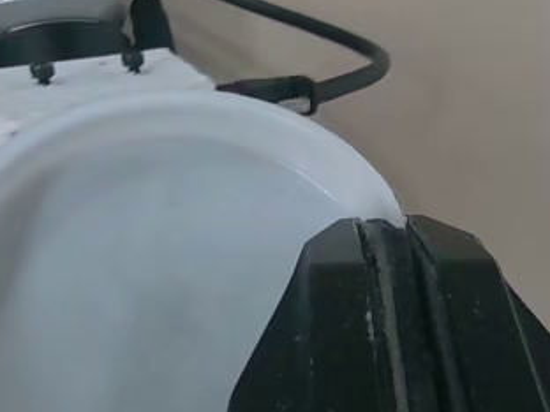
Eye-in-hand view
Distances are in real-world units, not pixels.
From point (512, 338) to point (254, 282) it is 1.8 in.
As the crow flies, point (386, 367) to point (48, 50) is 6.8 in.
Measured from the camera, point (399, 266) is 3.2 in away.
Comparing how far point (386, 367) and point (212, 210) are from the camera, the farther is point (212, 210).
